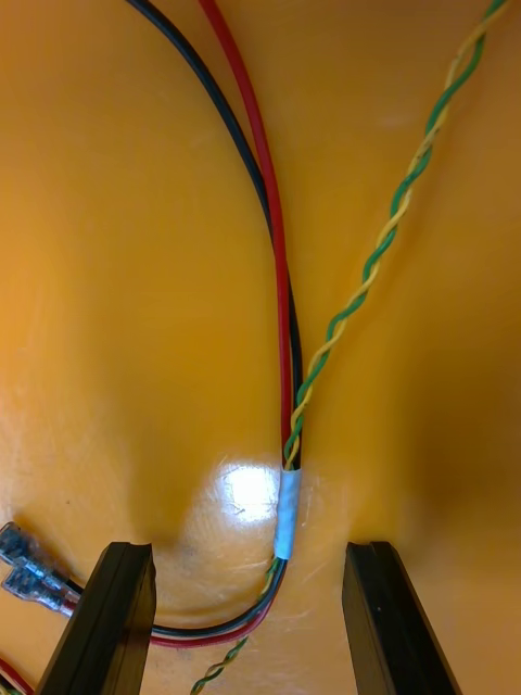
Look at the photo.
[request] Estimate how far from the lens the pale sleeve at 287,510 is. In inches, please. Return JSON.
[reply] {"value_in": 3.6}
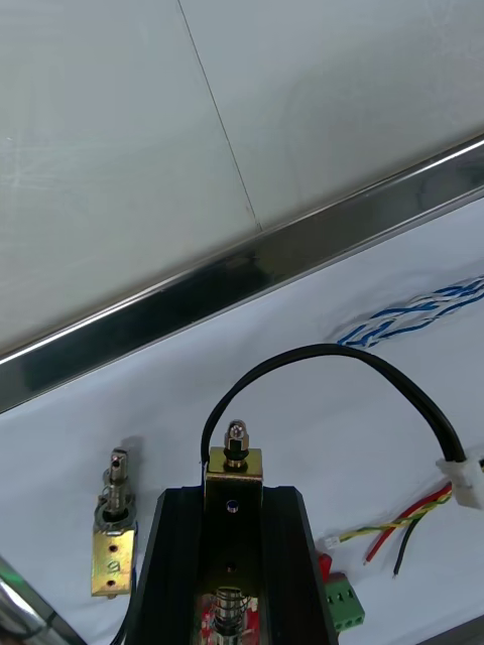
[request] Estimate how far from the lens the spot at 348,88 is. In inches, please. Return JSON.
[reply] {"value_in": 4.3}
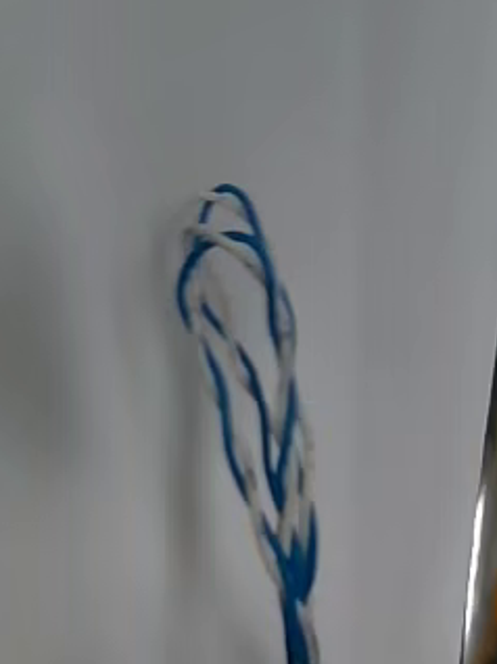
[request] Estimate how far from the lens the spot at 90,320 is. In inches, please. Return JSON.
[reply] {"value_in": 4.8}
